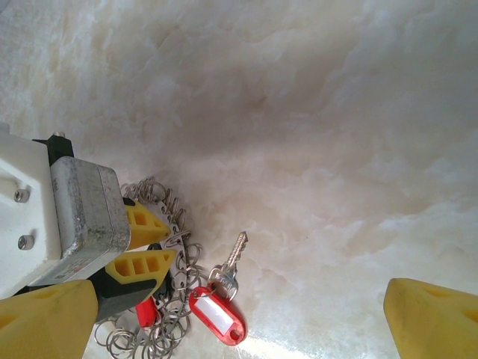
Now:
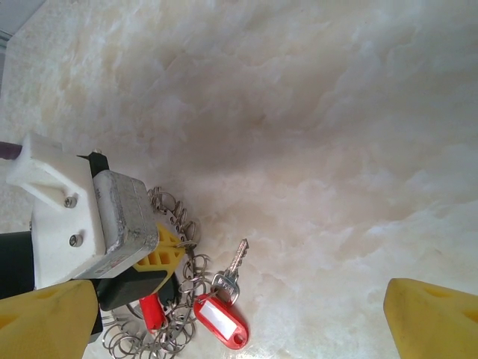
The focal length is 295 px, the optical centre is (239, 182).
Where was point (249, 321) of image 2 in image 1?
[248, 319]
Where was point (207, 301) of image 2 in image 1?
[203, 297]
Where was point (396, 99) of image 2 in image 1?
[414, 77]
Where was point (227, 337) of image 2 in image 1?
[223, 332]
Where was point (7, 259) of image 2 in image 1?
out of view
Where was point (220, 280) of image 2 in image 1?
[217, 275]
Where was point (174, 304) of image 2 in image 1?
[166, 299]
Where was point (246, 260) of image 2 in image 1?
[245, 254]
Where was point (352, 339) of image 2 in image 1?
[359, 342]
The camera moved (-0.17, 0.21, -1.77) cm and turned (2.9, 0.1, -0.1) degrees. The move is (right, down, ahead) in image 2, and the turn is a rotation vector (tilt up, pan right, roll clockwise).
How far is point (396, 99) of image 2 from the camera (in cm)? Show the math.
In image 1: (414, 77)
Lens distortion: small
With the camera's turn undone = (414, 77) rotated by (-2.9, -0.1, 0.1) degrees = (411, 94)
Shift in x = 411 − 396 = 15 px
Pixels from centre = 411 − 239 = 172 px
Depth = (focal length × move right − pixels from centre × move ahead) / shift = (295 × (-0.17) − 172 × (-1.77)) / 15 = (-50.15 − (-304.44)) / 15 = 254.29 / 15 = 17.0 cm
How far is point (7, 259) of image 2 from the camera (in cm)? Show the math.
In image 1: out of view, so can't triangulate
Estimated depth ≈ 15.7 cm
